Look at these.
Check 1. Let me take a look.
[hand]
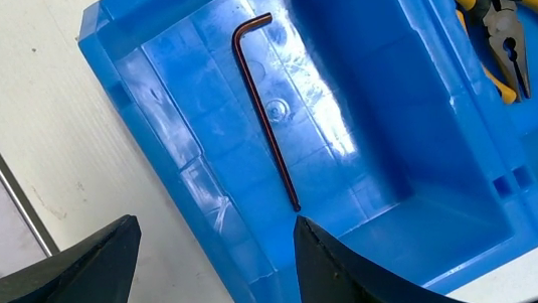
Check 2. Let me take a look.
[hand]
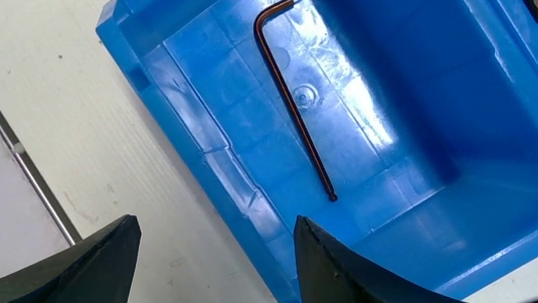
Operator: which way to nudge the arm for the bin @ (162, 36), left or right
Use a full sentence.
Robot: To center on the bin @ (162, 36), the arm must translate left.
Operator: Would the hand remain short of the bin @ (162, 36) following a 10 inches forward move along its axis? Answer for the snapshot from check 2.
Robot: nope
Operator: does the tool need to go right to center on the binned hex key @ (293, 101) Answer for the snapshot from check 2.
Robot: yep
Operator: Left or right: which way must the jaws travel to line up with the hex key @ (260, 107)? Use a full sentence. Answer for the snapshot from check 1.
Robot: The lateral correction needed for the hex key @ (260, 107) is to the right.
